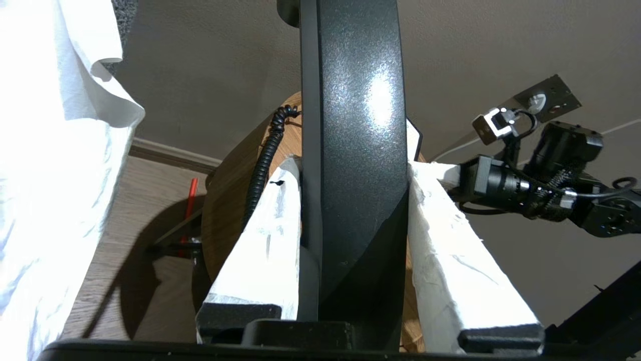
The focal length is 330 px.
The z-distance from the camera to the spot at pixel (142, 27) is 19 inches.
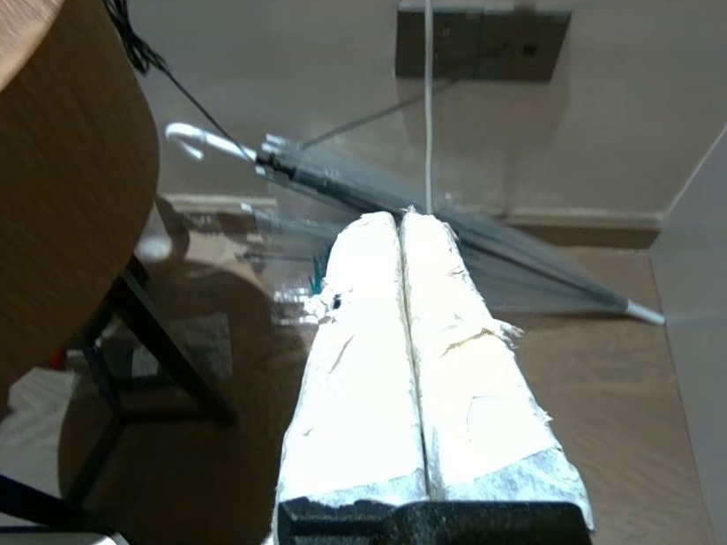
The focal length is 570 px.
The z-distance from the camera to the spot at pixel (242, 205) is 35 inches.
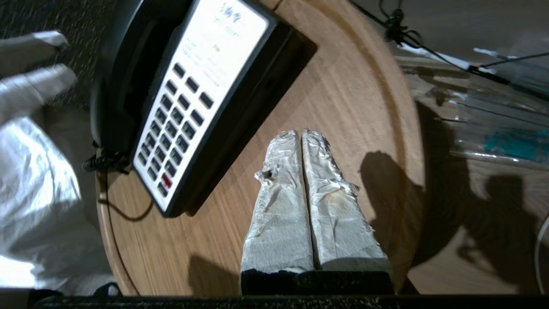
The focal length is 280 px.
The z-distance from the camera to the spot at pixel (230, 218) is 10 inches.
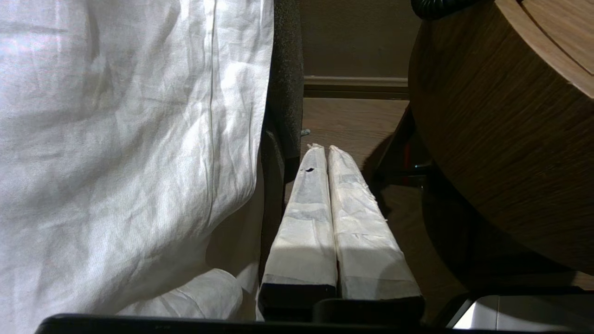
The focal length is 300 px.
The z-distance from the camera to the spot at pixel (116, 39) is 5 inches.
